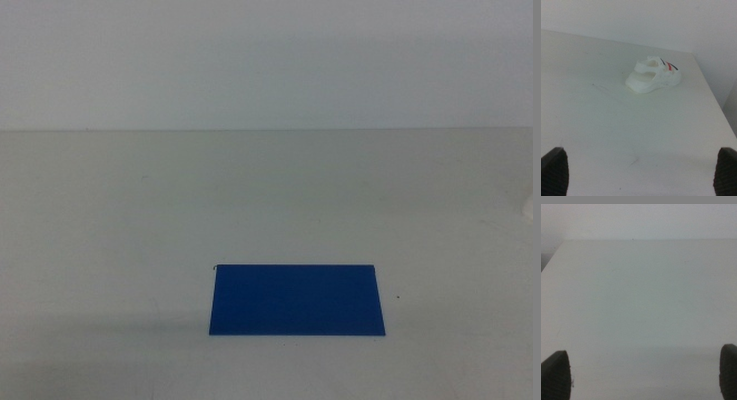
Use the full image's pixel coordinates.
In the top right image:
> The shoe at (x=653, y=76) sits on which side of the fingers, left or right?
right
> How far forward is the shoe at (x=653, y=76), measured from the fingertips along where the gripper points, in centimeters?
36.4
